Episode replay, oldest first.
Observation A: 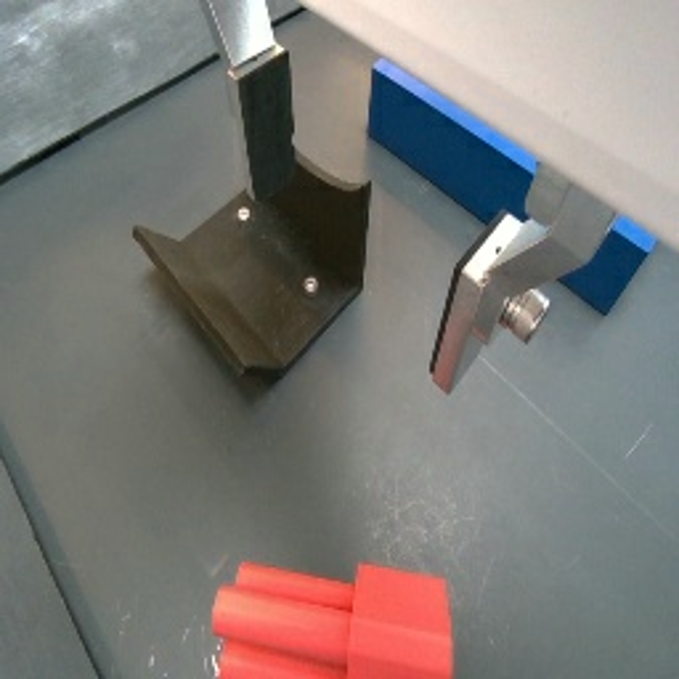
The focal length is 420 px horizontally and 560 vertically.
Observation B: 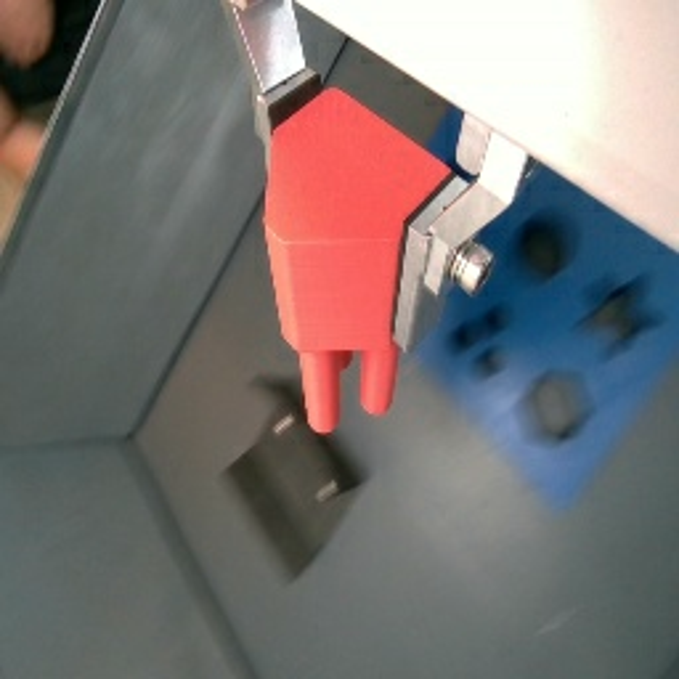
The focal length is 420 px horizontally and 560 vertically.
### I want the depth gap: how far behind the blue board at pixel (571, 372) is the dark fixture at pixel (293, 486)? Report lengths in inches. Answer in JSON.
{"answer_in": 5.7}

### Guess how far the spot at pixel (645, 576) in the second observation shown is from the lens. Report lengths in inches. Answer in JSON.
{"answer_in": 12.9}

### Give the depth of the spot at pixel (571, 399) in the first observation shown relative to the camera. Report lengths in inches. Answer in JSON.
{"answer_in": 10.5}

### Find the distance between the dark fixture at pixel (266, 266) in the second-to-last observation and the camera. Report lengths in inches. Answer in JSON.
{"answer_in": 11.9}

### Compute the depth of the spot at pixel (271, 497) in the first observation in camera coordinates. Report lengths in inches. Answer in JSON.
{"answer_in": 9.4}

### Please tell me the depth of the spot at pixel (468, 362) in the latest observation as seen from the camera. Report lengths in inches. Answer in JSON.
{"answer_in": 13.8}

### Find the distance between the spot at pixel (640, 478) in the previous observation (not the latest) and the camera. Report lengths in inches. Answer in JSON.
{"answer_in": 9.6}

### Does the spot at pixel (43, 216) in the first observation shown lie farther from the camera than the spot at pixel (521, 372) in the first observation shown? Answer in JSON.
{"answer": true}

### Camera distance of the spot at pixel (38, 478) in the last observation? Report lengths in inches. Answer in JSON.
{"answer_in": 21.3}

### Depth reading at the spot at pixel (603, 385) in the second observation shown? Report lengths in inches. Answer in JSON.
{"answer_in": 12.1}

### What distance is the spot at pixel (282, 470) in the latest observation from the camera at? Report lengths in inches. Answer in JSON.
{"answer_in": 18.4}

